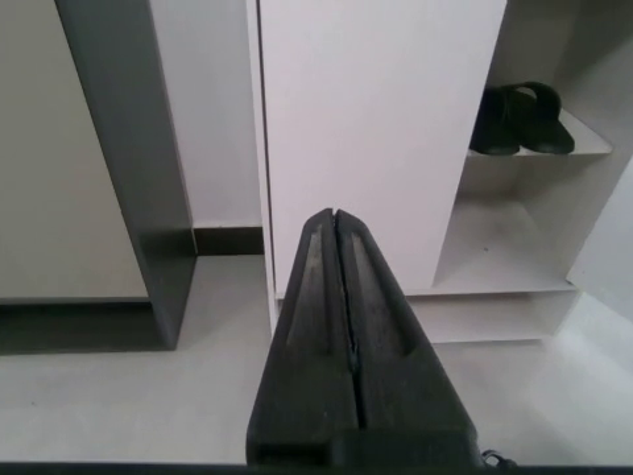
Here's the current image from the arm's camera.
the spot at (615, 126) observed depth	671 mm
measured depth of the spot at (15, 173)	563 mm
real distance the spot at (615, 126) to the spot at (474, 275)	314 mm
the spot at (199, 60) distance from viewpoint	778 mm
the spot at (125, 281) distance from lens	697 mm
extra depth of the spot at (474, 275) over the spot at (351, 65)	262 mm
